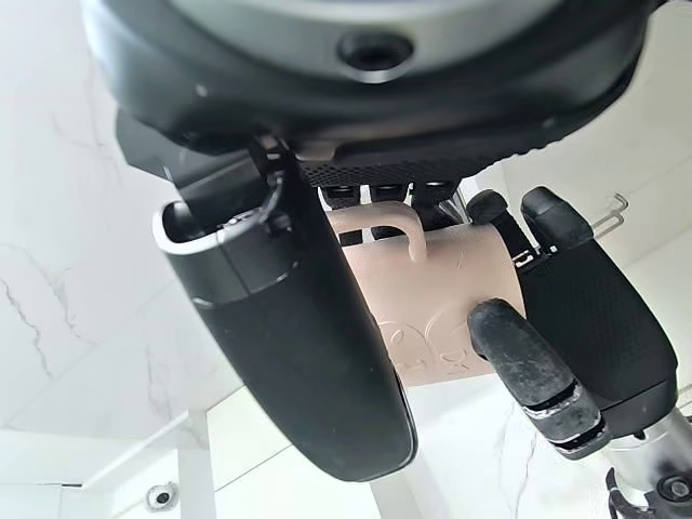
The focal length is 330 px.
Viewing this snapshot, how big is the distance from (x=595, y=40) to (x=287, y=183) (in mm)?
49

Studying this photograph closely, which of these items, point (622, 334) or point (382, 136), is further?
point (622, 334)

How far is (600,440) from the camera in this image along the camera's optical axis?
0.116 m

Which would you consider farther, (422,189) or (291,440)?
(422,189)

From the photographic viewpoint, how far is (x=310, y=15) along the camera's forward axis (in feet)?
0.142

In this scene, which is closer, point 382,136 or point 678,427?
point 382,136

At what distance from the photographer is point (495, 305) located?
122mm

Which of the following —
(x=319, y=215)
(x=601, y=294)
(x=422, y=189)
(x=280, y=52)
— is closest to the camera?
(x=280, y=52)

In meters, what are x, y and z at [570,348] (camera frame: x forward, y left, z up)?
(0.174, -0.121, -0.042)

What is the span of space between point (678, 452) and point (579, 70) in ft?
0.736

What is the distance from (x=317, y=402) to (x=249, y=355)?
1.9cm

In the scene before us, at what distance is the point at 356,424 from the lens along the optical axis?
0.246 ft

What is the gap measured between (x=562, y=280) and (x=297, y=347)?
0.169m

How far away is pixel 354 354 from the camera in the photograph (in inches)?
2.72

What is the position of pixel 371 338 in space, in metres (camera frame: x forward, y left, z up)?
(0.072, -0.006, -0.015)

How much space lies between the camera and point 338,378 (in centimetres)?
7.0

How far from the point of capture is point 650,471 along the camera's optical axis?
17.6 centimetres

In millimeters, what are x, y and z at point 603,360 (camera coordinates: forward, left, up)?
(170, -135, -47)

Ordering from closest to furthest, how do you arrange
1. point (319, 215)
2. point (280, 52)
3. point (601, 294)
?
point (280, 52) → point (319, 215) → point (601, 294)

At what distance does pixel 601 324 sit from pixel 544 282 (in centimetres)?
3.4

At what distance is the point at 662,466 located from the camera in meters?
0.172

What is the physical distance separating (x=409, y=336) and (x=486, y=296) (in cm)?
3.4

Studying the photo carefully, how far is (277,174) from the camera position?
56 mm
